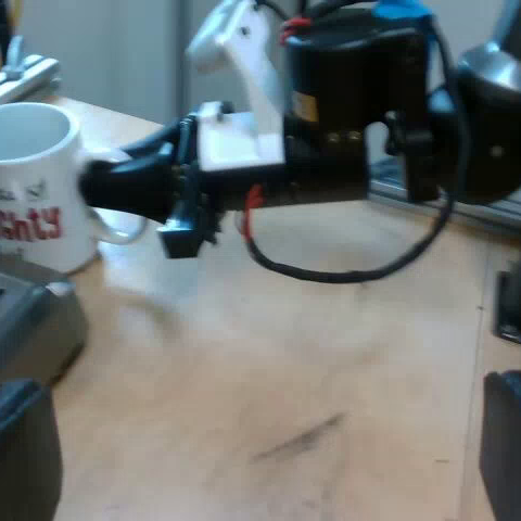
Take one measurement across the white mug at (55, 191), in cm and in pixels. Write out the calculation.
Physical size ≈ 11.8 cm
Endpoints: (18, 103), (85, 263)
Apparent size = √((85 − 18)² + (263 − 103)²) = 173 px
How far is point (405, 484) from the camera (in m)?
0.368
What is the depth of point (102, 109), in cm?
67.4
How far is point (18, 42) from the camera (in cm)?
66.0
